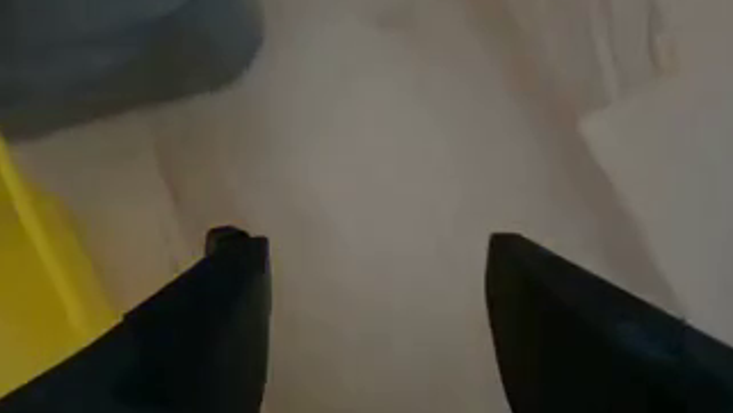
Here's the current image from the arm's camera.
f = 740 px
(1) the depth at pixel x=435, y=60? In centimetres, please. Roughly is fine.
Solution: approximately 27 cm
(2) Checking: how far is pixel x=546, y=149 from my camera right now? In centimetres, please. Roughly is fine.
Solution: approximately 26 cm
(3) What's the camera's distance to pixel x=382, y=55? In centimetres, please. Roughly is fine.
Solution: approximately 27 cm
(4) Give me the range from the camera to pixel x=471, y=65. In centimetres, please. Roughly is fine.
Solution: approximately 27 cm
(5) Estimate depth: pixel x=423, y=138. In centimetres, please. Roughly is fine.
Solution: approximately 27 cm
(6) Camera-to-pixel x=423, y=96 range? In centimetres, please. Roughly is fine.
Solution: approximately 27 cm
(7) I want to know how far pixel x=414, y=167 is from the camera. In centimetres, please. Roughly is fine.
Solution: approximately 27 cm
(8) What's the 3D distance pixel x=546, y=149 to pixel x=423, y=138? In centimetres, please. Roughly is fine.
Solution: approximately 4 cm
